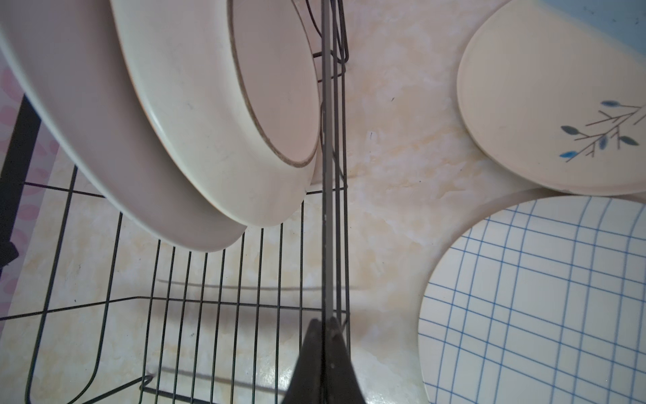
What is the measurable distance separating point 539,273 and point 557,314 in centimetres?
3.2

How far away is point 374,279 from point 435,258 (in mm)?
64

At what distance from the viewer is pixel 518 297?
0.651 feet

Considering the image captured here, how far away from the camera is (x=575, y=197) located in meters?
0.196

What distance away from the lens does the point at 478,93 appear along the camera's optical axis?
0.789 ft

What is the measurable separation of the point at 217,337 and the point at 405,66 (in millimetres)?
390

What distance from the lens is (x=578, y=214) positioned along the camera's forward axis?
19.5cm

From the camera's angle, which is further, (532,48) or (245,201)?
(532,48)

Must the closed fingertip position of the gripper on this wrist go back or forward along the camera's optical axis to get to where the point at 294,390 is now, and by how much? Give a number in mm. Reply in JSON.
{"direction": "back", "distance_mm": 34}

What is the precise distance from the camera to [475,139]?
0.229 metres

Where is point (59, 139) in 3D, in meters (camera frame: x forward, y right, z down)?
(0.081, -0.094, -0.022)

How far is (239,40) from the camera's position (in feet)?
0.403

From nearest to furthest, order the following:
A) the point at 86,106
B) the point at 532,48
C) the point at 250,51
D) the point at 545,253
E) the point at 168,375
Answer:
the point at 86,106
the point at 250,51
the point at 545,253
the point at 532,48
the point at 168,375

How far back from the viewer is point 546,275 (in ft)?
0.642

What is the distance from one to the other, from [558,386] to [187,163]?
12.10 inches

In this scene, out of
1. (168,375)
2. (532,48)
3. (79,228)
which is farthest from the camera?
(79,228)

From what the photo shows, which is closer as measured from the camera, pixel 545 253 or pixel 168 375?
pixel 545 253

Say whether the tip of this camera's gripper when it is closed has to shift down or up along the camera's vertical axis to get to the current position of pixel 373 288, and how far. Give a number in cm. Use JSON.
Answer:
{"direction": "down", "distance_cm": 3.4}

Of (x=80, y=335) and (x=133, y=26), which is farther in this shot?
(x=80, y=335)

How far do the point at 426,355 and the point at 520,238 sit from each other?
133 millimetres

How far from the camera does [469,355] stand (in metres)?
0.201

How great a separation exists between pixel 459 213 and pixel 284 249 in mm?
196

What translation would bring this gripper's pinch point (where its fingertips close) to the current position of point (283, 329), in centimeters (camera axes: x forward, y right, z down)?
(16.6, -4.3, 8.6)

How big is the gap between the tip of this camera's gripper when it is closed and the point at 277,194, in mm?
102

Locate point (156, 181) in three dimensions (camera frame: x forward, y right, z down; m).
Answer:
(0.112, -0.082, -0.010)

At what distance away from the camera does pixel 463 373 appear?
20.1cm

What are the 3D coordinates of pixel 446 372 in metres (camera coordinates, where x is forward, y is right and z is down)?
(0.205, 0.114, 0.144)
